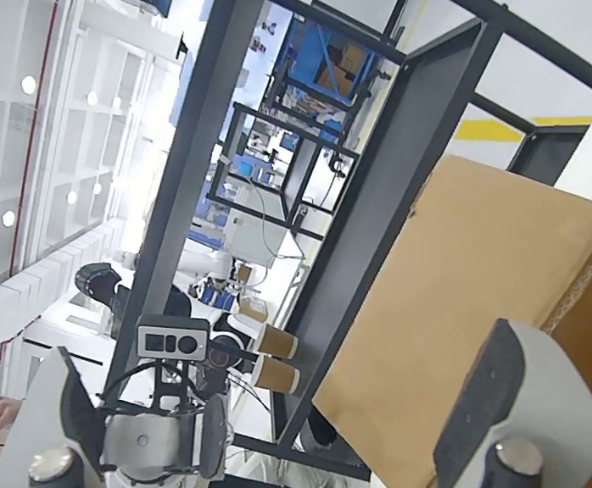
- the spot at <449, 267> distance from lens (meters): 0.26
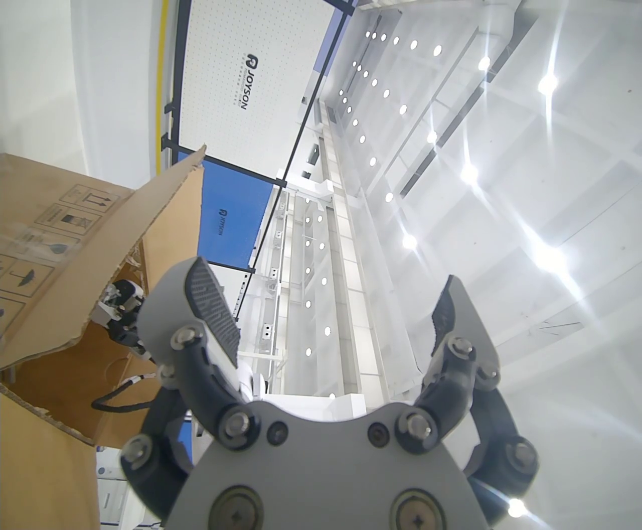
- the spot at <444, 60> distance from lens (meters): 4.83
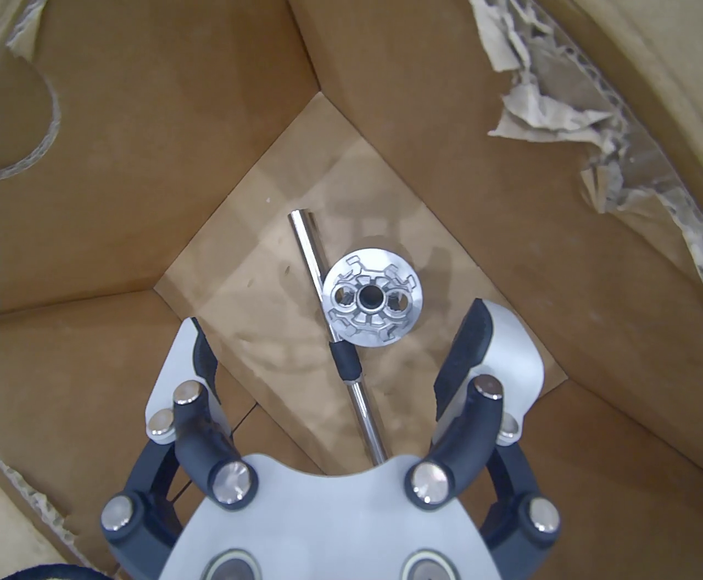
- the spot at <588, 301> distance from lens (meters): 0.10
